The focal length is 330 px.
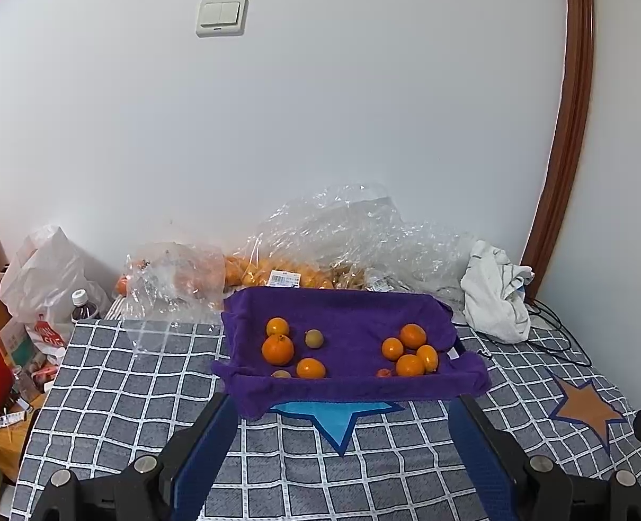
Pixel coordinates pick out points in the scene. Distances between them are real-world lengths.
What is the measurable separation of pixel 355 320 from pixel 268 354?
176 mm

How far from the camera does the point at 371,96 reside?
57.2 cm

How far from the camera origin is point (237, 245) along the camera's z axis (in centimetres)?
66.1

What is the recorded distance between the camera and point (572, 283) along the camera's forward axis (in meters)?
0.621

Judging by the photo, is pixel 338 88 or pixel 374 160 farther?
pixel 374 160

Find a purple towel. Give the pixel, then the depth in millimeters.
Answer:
(349,315), 539 millimeters

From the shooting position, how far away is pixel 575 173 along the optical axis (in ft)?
2.004

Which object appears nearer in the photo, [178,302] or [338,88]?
[178,302]

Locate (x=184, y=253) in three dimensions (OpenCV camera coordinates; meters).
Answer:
(-0.236, -0.018, 0.535)

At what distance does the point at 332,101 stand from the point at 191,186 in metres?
0.314

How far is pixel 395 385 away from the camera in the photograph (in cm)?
37.3

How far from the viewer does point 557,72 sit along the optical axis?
0.554 meters

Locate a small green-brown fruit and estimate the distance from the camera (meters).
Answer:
(314, 338), 0.450 meters

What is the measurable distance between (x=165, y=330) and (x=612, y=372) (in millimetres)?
865

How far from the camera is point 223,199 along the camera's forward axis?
619 mm

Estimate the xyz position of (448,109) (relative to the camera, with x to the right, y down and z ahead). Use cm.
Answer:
(25.8, -32.7, 59.5)

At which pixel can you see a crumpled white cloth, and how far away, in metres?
(500, 288), 0.525 metres

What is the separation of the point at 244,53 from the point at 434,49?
1.200 feet

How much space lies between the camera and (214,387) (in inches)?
14.67

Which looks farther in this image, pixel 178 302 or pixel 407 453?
pixel 178 302
